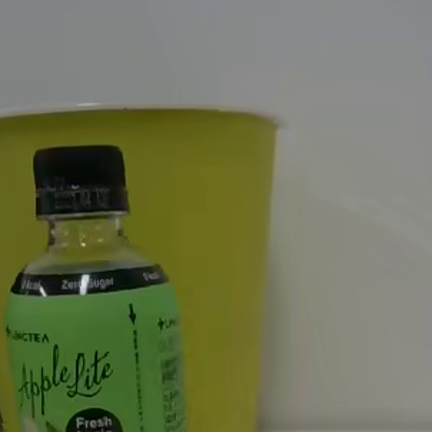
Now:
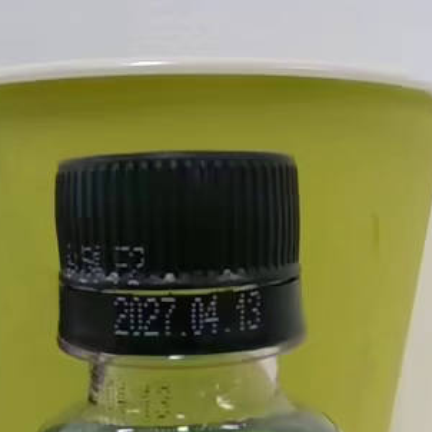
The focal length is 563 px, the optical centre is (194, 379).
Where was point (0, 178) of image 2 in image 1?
[9, 165]
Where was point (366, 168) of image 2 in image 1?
[205, 153]
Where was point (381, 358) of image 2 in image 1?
[236, 268]
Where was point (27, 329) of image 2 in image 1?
[25, 250]
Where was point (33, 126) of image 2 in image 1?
[26, 137]
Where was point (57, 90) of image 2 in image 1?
[38, 119]
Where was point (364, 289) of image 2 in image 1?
[215, 223]
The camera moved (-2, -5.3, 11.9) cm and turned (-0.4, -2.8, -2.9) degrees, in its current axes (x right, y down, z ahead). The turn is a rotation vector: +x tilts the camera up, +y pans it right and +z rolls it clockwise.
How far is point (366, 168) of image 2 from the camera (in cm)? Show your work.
Same point in image 1: (205, 153)
Lens distortion: small
With the camera's turn undone = (205, 153) rotated by (0.4, 2.8, 2.9) degrees = (244, 149)
Disparity in x = 244 − 366 = -122 px
Pixels from centre = 244 − 194 = 50 px
Depth = (focal length × move right − pixels from centre × move ahead) / disparity = (563 × (-2) − 50 × 11.9) / (-122) = (-1126 − 595) / (-122) = -1721 / (-122) = 14.1 cm
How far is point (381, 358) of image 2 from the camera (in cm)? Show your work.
Same point in image 1: (236, 268)
Lens distortion: small
With the camera's turn undone = (236, 268) rotated by (0.4, 2.8, 2.9) degrees = (270, 266)
Disparity in x = 270 − 381 = -111 px
Pixels from centre = 270 − 194 = 76 px
Depth = (focal length × move right − pixels from centre × move ahead) / disparity = (563 × (-2) − 76 × 11.9) / (-111) = (-1126 − 904.4) / (-111) = -2030.4 / (-111) = 18.3 cm
